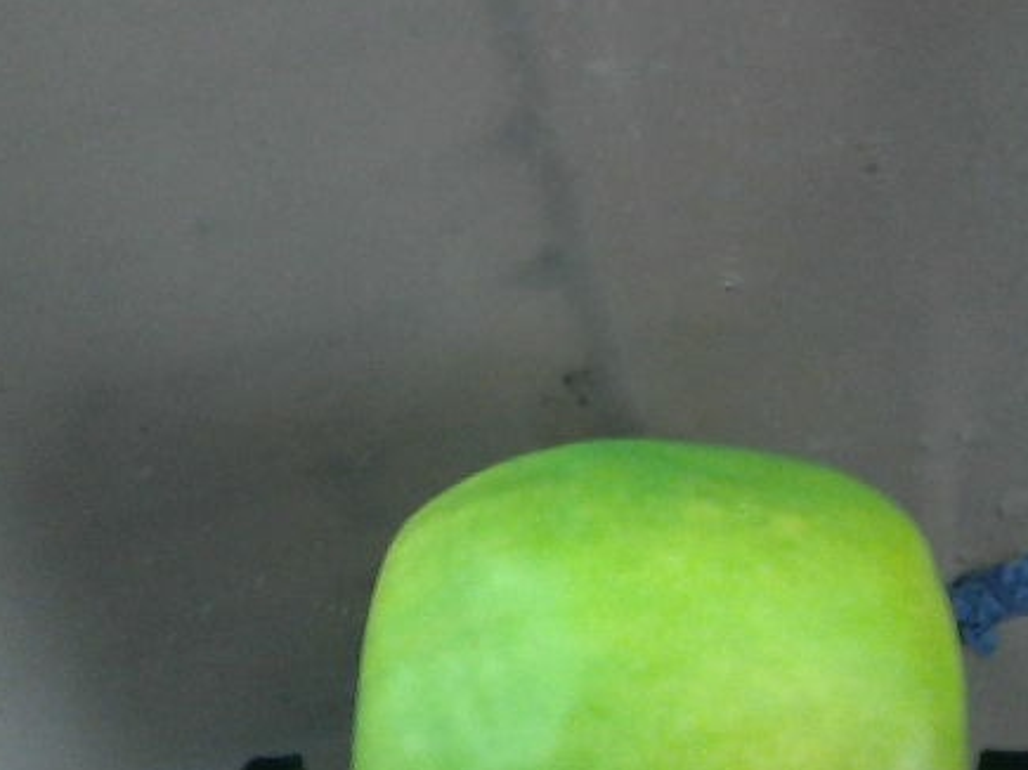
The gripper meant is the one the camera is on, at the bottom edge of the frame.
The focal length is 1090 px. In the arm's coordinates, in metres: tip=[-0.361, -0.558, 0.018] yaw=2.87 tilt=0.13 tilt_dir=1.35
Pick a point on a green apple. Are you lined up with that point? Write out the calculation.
Green apple: pixel (662, 695)
Going straight down, the gripper lands at: (636, 695)
Error right in the picture ≈ -0.002 m
Error up in the picture ≈ 0.039 m
Picture right, in the arm's axes = (cos(yaw), sin(yaw)) = (cos(2.87), sin(2.87)) = (-0.963, 0.268)
Picture up, in the arm's axes = (-sin(yaw), cos(yaw)) = (-0.268, -0.963)
Move = error right × picture right + error up × picture up = -0.002 × (-0.963, 0.268) + 0.039 × (-0.268, -0.963) = (-0.009, -0.038) m
New position = tip + move = (-0.361, -0.558) + (-0.009, -0.038) = (-0.370, -0.596) m
Distance to move = √((-0.009)² + (-0.038)²) = 0.039 m
Lined up (within 0.02 m)? 0.039 ≥ 0.02, so no
